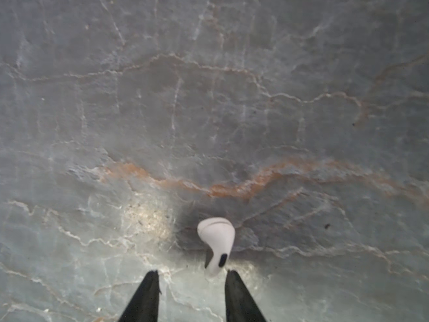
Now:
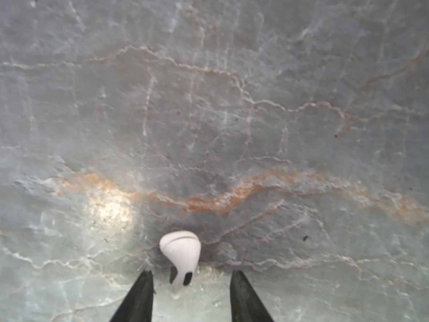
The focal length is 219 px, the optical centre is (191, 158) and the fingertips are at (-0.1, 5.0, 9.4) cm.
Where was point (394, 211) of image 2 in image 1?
[423, 200]
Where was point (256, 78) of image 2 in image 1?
[272, 73]
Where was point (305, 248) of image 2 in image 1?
[327, 236]
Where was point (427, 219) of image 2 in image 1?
out of view
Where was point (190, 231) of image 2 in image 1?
[223, 217]
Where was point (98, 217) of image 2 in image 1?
[134, 201]
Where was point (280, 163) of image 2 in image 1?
[297, 152]
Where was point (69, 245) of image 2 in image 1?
[109, 226]
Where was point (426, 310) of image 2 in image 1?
out of view
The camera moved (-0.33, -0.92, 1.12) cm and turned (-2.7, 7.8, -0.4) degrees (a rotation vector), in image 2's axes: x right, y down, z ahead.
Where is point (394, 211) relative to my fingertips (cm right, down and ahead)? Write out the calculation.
Same point in image 1: (423, 200)
Lens distortion: small
With the camera's turn undone = (423, 200) rotated by (2.7, -7.8, 0.4) degrees = (366, 186)
Shift in x = 366 − 394 = -28 px
Pixels from centre = 366 − 191 = 175 px
Depth = (focal length × move right − pixels from centre × move ahead) ÷ shift = (219 × (-0.33) − 175 × 1.12) ÷ (-28) = (-72.27 − 196) ÷ (-28) = -268.27 ÷ (-28) = 9.6 cm
Right of the camera = (x − centre x) × depth ÷ focal length = (394 − 191) × 9.6 ÷ 219 = 8.9 cm
Down from the camera = (y − centre y) × depth ÷ focal length = (211 − 158) × 9.6 ÷ 219 = 2.3 cm
From the fingertips = (right, down, depth) − fingertips = (8.9, 2.3, 9.6) − (-0.1, 5.0, 9.4) = (9.0, -2.7, 0.2) cm
Between the fingers? no
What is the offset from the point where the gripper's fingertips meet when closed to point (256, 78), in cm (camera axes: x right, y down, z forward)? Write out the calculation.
Same point in image 1: (272, 73)
Lens distortion: small
With the camera's turn undone = (272, 73) rotated by (2.7, -7.8, 0.4) degrees = (241, 65)
Shift in x = 241 − 256 = -15 px
Pixels from centre = 241 − 191 = 50 px
Depth = (focal length × move right − pixels from centre × move ahead) ÷ shift = (219 × (-0.33) − 50 × 1.12) ÷ (-15) = (-72.27 − 56) ÷ (-15) = -128.27 ÷ (-15) = 8.6 cm
Right of the camera ≈ 2.5 cm
Down from the camera ≈ -2.9 cm
From the fingertips = (right, down, depth) − fingertips = (2.5, -2.9, 8.6) − (-0.1, 5.0, 9.4) = (2.6, -7.9, -0.8) cm
Between the fingers? no
